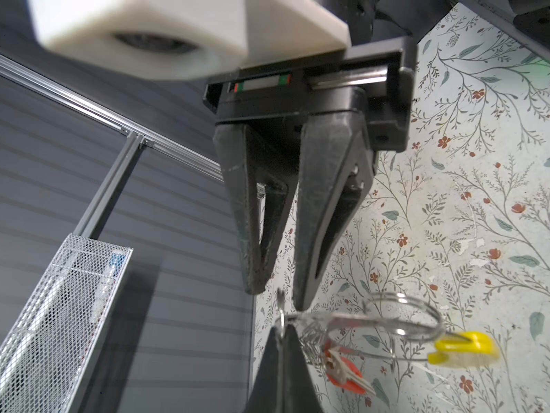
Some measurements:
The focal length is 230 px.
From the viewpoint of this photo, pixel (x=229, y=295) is 69.0cm away.
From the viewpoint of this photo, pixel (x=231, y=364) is 60.5cm away.
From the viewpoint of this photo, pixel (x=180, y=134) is 76.2cm away.
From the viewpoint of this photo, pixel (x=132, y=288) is 55.6cm away.
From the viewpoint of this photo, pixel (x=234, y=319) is 66.5cm away.
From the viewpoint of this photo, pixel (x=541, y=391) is 21.0cm away.
